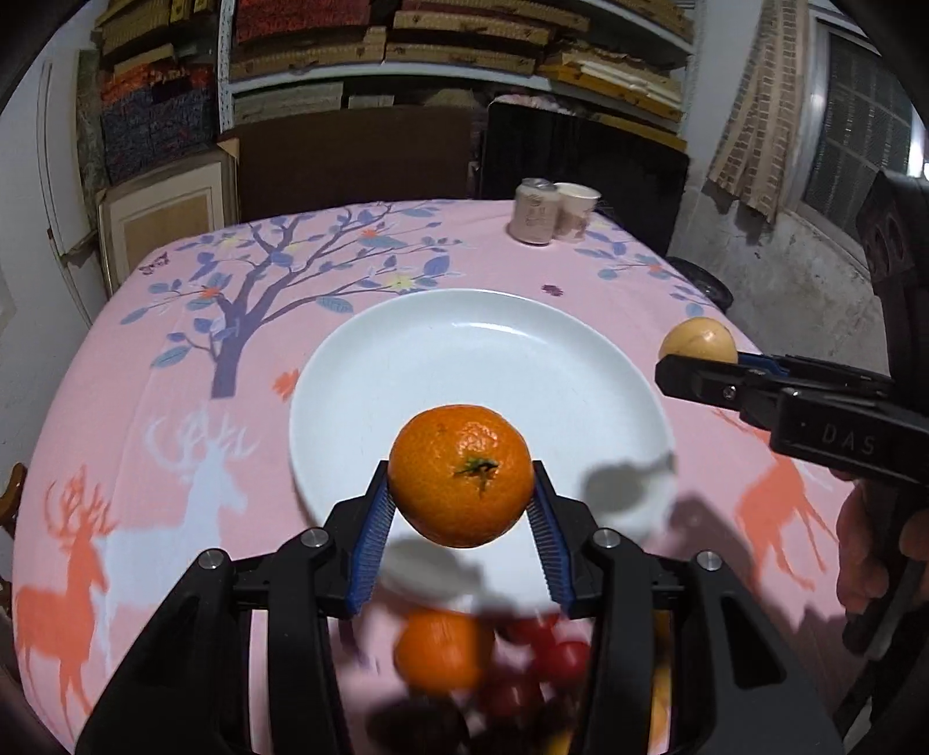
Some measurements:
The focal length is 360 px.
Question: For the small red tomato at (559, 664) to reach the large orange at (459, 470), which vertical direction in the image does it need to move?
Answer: Up

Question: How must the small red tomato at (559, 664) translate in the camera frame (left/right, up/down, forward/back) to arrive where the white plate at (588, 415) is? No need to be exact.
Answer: Right 5 cm / up 11 cm / forward 14 cm

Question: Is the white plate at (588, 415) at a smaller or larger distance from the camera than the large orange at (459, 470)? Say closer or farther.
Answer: Farther

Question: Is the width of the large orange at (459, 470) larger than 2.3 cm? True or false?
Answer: True

